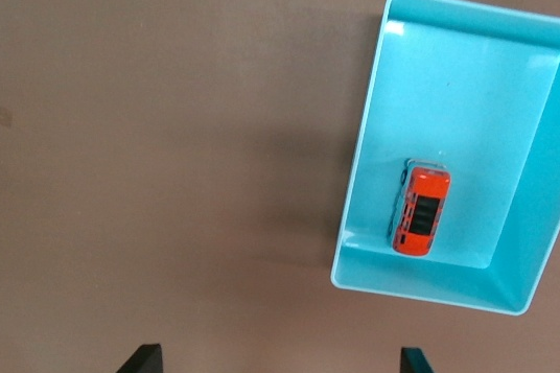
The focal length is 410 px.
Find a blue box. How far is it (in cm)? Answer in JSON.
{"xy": [487, 91], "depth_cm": 49.7}
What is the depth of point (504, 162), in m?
0.52
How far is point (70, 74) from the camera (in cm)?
50.2
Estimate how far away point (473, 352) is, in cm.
61.7
